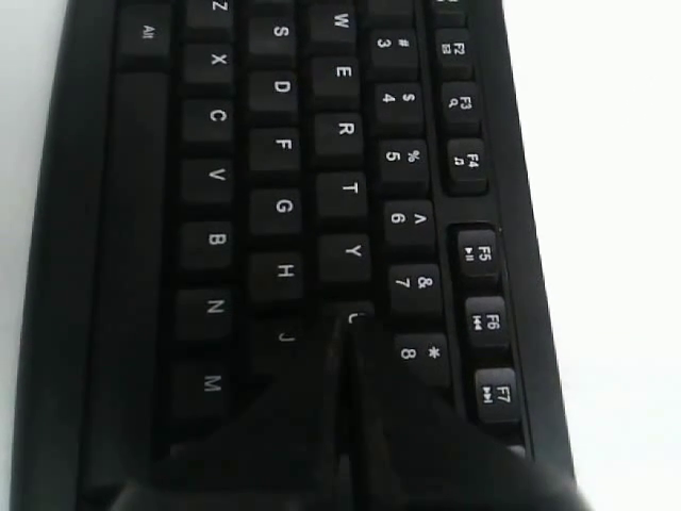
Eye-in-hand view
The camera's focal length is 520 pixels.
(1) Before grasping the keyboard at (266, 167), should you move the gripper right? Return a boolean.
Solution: false
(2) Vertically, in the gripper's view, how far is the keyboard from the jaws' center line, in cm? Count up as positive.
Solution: 3.9
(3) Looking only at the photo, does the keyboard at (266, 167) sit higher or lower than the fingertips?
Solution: higher
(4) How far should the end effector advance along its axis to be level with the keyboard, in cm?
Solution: 4.8
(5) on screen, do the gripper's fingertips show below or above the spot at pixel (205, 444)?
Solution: above
